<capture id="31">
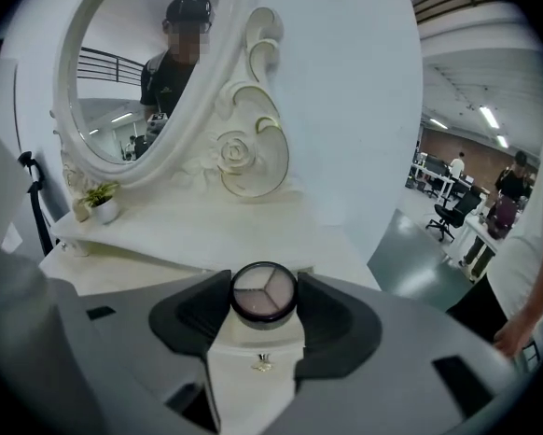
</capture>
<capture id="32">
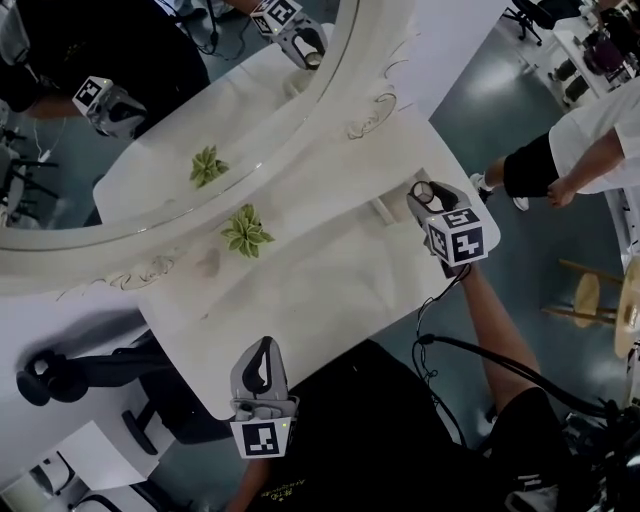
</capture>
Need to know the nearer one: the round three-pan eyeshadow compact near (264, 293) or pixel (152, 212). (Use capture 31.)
The round three-pan eyeshadow compact near (264, 293)

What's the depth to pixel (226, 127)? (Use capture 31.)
Around 18.2 cm

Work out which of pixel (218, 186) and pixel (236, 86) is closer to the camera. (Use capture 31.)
Pixel (236, 86)

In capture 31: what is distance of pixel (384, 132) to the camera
Around 21.5 cm

